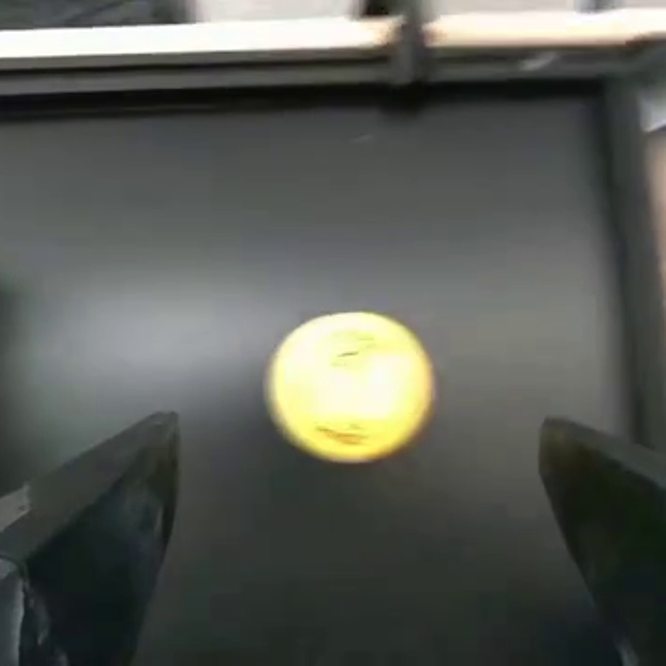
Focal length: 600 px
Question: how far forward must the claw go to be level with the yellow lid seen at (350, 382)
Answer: 3.3 inches

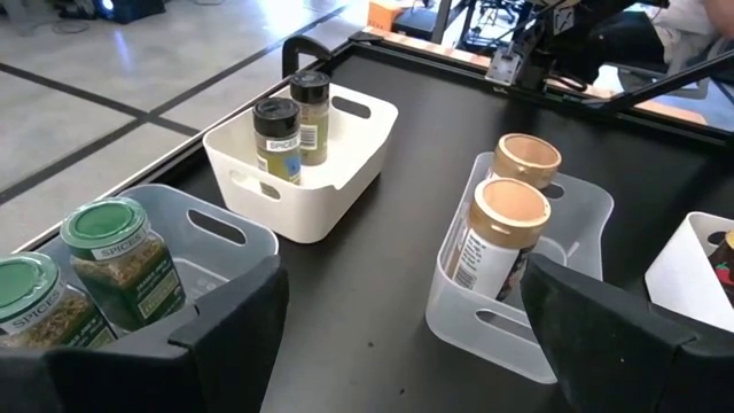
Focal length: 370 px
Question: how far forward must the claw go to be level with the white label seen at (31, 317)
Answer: 2.4 inches

